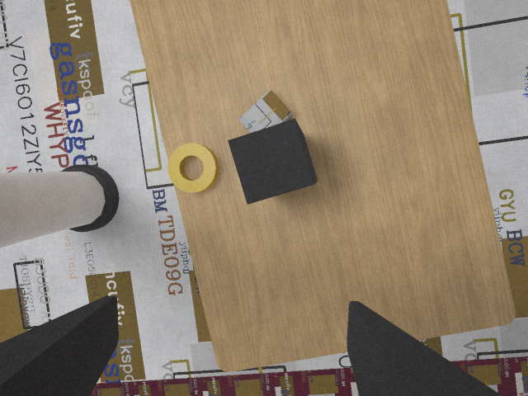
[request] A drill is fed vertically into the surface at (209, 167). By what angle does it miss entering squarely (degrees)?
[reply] 0
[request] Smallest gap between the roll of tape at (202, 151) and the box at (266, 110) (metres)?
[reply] 0.054
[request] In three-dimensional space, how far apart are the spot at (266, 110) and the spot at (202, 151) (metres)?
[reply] 0.095
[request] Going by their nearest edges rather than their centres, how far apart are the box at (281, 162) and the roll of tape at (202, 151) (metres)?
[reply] 0.052
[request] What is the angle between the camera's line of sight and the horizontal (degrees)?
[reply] 81
